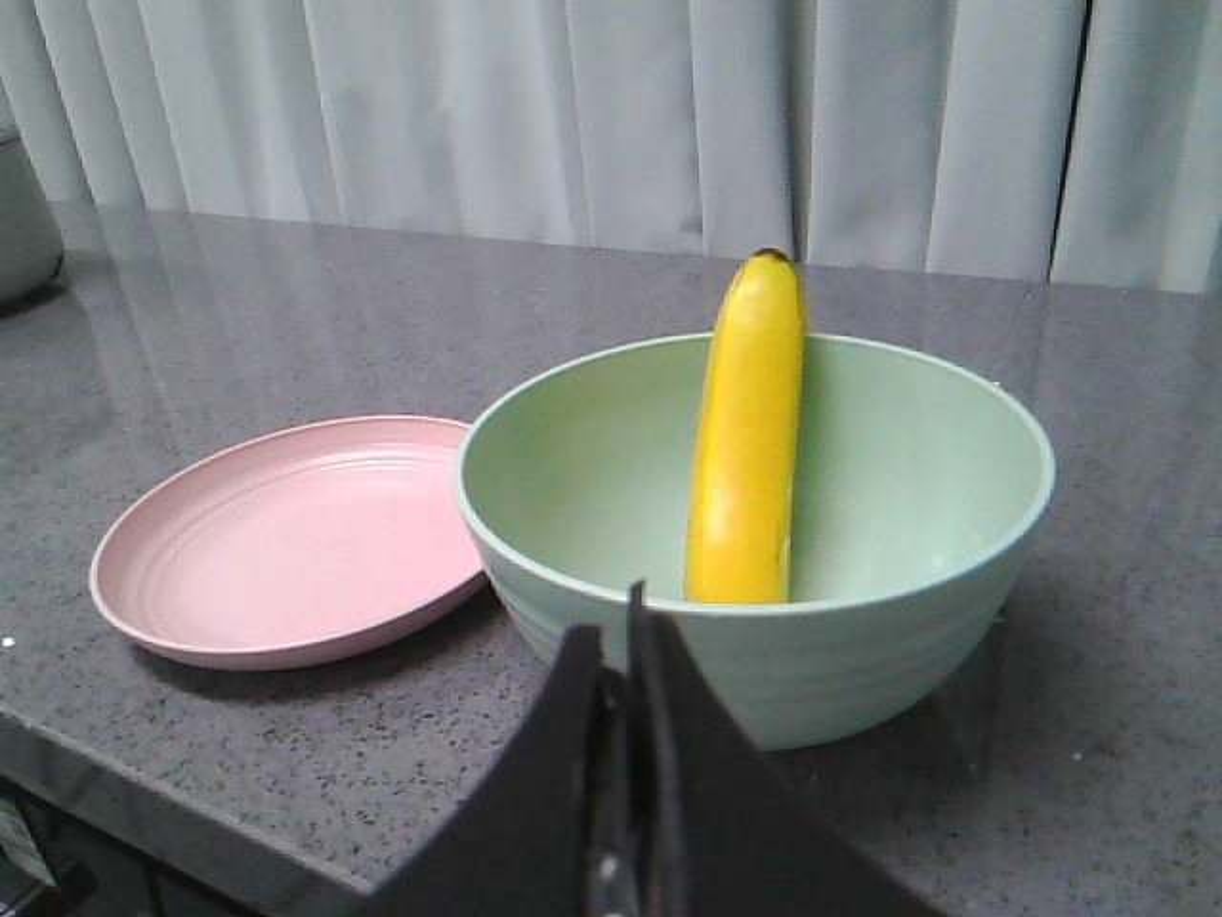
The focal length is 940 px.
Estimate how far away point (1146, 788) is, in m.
0.302
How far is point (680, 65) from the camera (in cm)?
78.1
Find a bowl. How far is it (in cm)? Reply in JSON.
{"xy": [923, 482], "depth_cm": 37.5}
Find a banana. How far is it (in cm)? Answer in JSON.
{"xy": [739, 516], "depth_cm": 35.5}
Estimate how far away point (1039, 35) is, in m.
0.652
